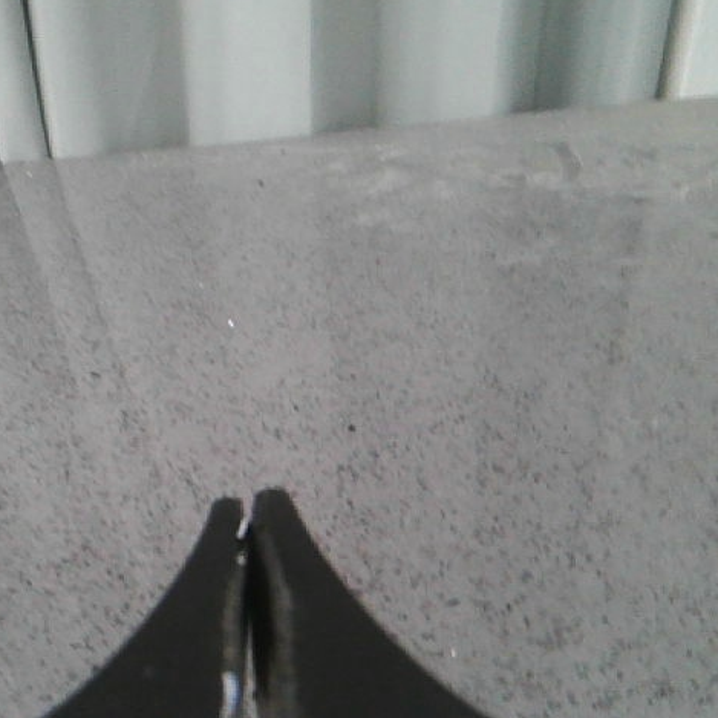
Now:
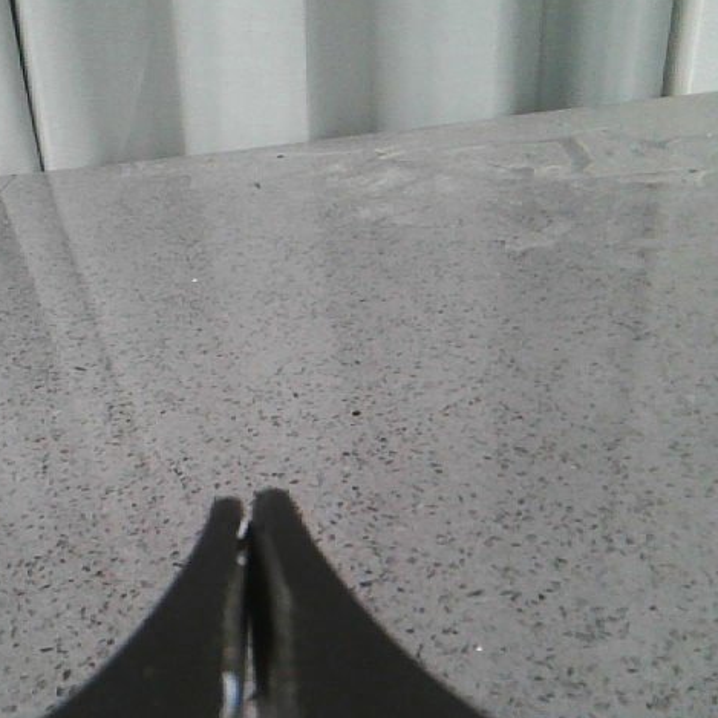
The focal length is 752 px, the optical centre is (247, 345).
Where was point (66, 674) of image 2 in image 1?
[94, 668]
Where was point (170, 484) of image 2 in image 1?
[182, 494]
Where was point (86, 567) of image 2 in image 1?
[108, 570]
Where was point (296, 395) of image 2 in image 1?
[296, 408]
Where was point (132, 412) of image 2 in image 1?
[146, 421]
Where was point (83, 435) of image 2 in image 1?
[101, 443]
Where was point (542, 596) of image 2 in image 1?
[510, 607]
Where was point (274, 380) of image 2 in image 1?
[276, 392]
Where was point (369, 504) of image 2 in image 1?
[362, 518]
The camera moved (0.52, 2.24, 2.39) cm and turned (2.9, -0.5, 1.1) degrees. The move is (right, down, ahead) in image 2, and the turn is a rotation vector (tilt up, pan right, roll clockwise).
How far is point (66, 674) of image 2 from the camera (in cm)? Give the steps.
Same point in image 1: (94, 668)
Lens distortion: small
Without the rotation = (94, 668) rotated by (-2.9, 0.5, -1.1) degrees = (104, 716)
Shift in y = 716 - 674 = 42 px
Pixels from centre = 716 - 345 = 371 px
Depth = (focal length * move down - pixels from centre * move ahead) / shift = (752 * 2.24 - 371 * 2.39) / 42 = (1684.48 - 886.69) / 42 = 797.79 / 42 = 19.0 cm
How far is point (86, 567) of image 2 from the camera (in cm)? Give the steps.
Same point in image 1: (108, 570)
Lens distortion: small
Without the rotation = (108, 570) rotated by (-2.9, 0.5, -1.1) degrees = (117, 614)
Shift in y = 614 - 567 = 47 px
Pixels from centre = 614 - 345 = 269 px
Depth = (focal length * move down - pixels from centre * move ahead) / shift = (752 * 2.24 - 269 * 2.39) / 47 = (1684.48 - 642.91) / 47 = 1041.57 / 47 = 22.2 cm
